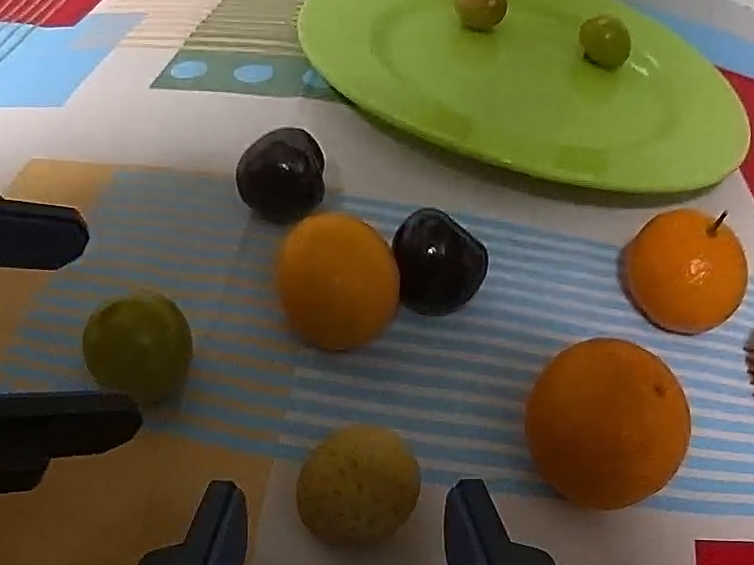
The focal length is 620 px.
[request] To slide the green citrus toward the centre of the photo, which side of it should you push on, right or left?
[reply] Left.
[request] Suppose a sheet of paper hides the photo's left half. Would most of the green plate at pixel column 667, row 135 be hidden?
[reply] No.
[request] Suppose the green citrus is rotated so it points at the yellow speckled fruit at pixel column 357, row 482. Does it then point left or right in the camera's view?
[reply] Right.
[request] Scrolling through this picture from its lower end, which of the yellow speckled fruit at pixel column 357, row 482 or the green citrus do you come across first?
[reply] The yellow speckled fruit.
